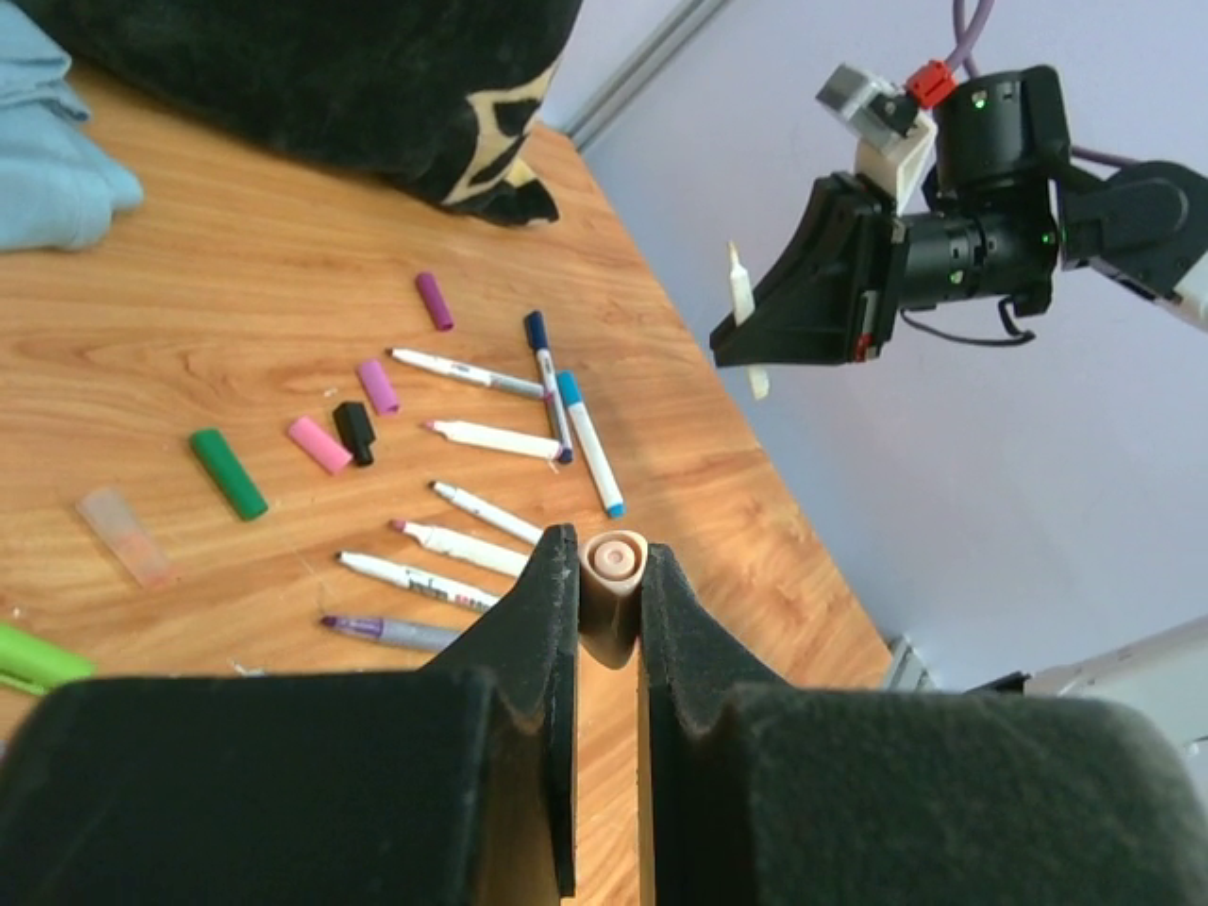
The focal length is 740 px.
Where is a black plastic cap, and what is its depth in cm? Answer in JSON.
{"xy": [353, 431], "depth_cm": 36.7}
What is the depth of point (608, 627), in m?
0.124
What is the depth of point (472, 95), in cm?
47.1
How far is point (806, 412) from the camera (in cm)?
85.1
